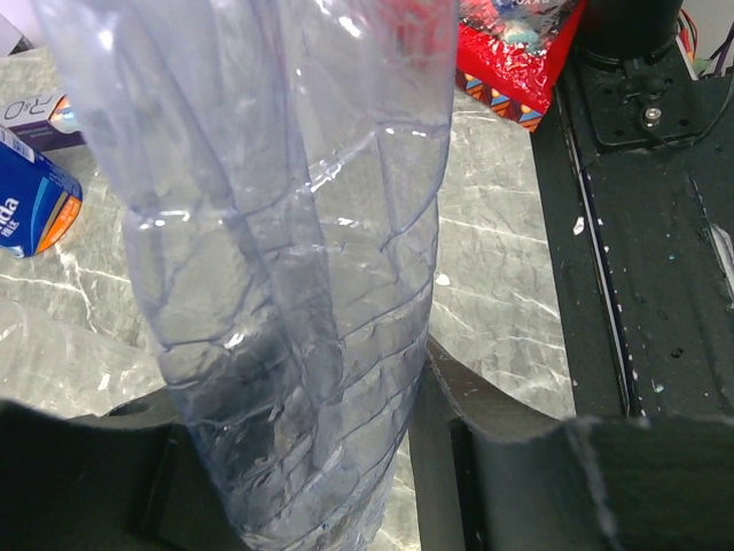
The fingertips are 0.153m off the tabletop.
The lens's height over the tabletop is 0.288m.
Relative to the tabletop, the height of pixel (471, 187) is 0.000m.
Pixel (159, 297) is 0.243m above the tabletop.
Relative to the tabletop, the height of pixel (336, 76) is 0.245m.
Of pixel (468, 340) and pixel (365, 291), pixel (365, 291) is higher.
